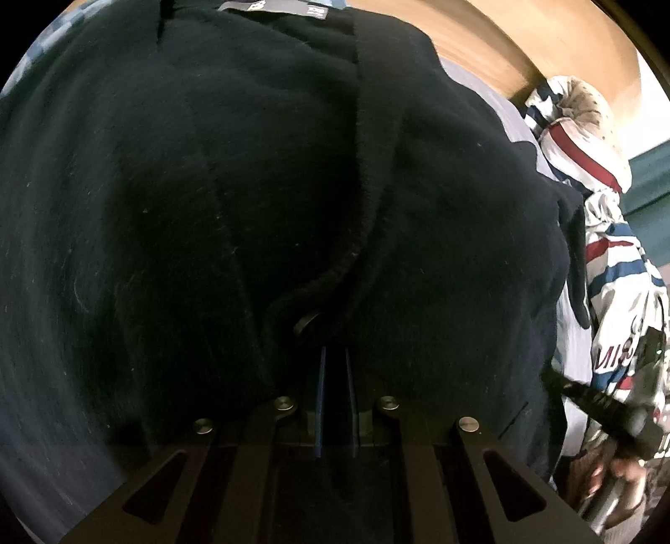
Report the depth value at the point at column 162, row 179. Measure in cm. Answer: 8 cm.
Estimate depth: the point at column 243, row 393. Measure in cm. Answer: 8 cm.
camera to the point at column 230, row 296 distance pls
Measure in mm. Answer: 86 mm.
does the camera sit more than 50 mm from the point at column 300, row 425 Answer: Yes.
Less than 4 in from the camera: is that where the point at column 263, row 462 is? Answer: Yes.
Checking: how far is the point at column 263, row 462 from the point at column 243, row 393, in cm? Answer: 3 cm.
